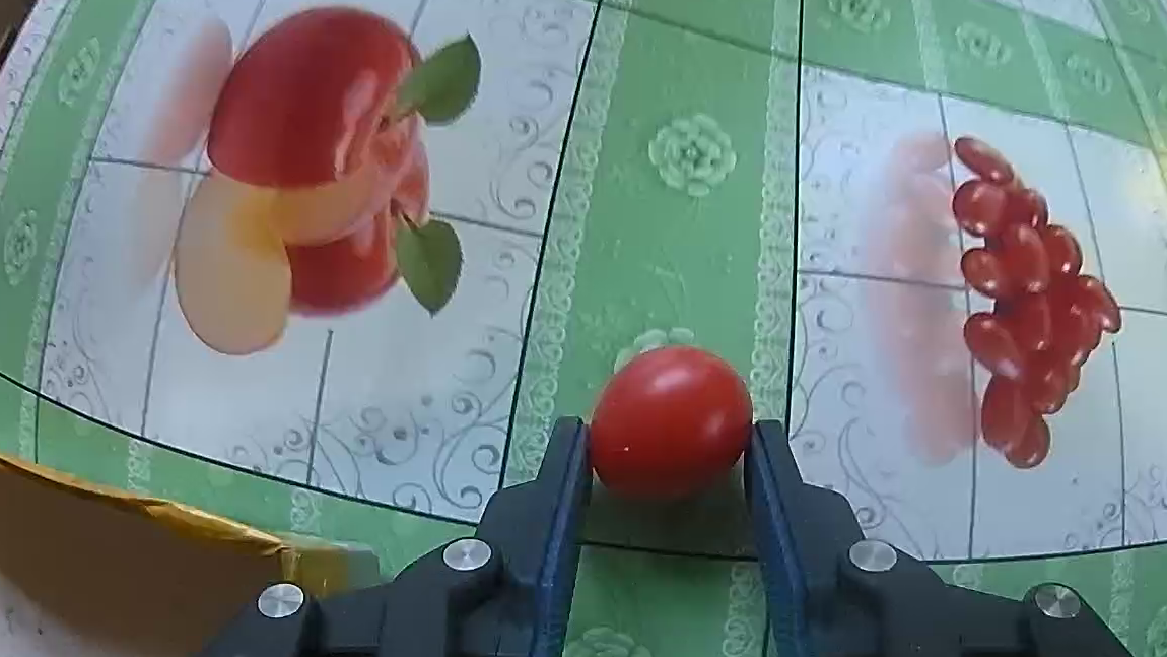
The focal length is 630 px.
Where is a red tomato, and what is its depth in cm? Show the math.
Position in the image: (671, 421)
Edges: (590, 421), (752, 421)
Size in the image = 752 − 590 = 162 px
Actual size ≈ 3.0 cm
Depth = focal length × actual size ÷ size in the image = 630 × 3.0 ÷ 162 = 11.7 cm
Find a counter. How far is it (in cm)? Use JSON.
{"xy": [694, 54], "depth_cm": 16.4}
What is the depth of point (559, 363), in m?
0.14
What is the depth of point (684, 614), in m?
0.12
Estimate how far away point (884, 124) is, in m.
0.17
